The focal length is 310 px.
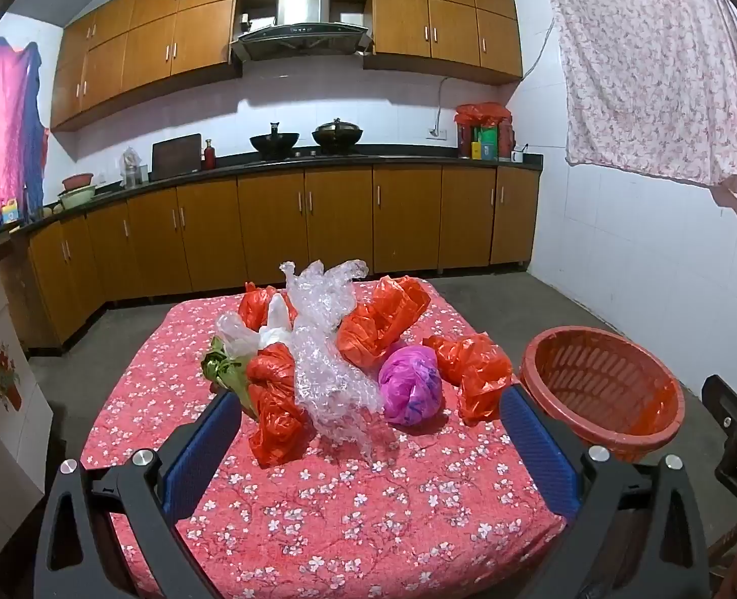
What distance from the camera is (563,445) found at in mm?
68

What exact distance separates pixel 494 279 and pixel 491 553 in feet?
6.42

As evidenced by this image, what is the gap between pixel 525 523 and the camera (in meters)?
0.18

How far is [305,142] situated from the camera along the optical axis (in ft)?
6.39

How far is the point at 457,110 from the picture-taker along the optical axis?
6.533ft

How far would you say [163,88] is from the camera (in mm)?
1429

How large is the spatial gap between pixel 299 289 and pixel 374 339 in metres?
0.11

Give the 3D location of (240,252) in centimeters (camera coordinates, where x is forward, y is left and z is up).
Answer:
(167.1, 73.5, 26.8)

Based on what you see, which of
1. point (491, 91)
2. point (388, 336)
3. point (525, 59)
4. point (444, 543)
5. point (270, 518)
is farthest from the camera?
point (491, 91)

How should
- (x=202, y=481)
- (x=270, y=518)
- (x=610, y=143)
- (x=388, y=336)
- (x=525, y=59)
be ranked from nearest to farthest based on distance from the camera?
(x=202, y=481) < (x=270, y=518) < (x=388, y=336) < (x=610, y=143) < (x=525, y=59)

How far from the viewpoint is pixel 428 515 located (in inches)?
7.96

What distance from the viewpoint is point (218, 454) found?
8.9cm

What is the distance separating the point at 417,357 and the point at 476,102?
248.6 centimetres

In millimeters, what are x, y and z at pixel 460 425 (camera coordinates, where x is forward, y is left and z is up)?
(292, -93, -128)

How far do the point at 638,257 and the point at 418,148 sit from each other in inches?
65.37

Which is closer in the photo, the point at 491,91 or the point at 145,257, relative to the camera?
the point at 145,257

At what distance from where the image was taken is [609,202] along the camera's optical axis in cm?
123.5

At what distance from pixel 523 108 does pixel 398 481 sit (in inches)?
95.90

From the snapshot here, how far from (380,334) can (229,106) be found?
2214mm

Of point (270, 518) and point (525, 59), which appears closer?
point (270, 518)

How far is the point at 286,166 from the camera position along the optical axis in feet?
5.02

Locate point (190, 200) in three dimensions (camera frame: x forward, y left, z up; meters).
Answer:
(1.484, 0.994, 0.553)

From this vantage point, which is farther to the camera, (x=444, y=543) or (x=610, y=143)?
(x=610, y=143)
